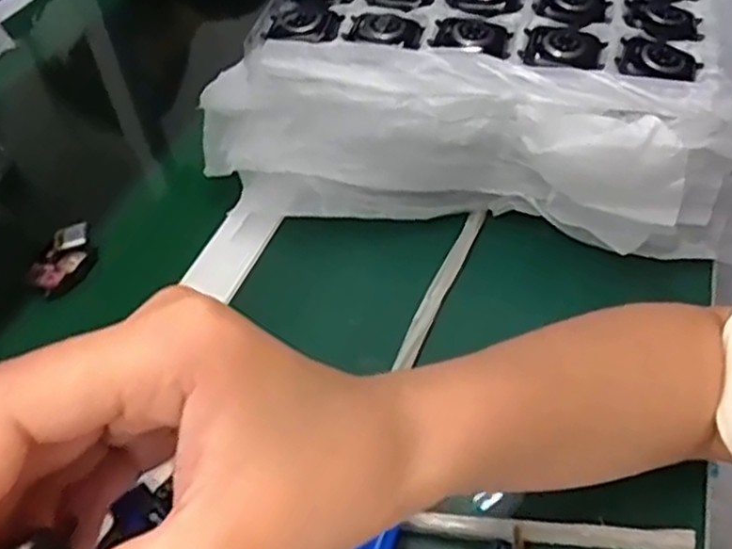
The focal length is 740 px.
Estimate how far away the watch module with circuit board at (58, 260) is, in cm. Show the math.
Edge pixels: (87, 223), (38, 289)
Physical size: about 5.6 cm
Apparent size = sqrt((87 - 38)^2 + (289 - 223)^2) = 82 px
Distance from the camera = focal length * physical size / apparent size = 740 * 5.6 / 82 = 50.5 cm
